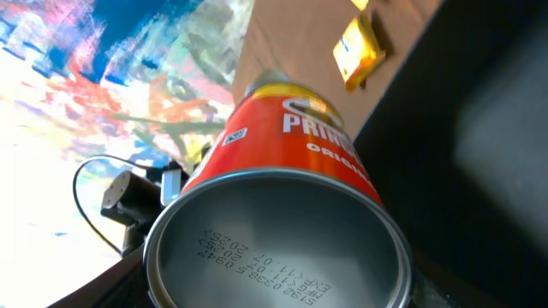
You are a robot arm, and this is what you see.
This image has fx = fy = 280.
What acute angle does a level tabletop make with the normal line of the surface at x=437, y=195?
90 degrees
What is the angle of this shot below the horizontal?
24 degrees
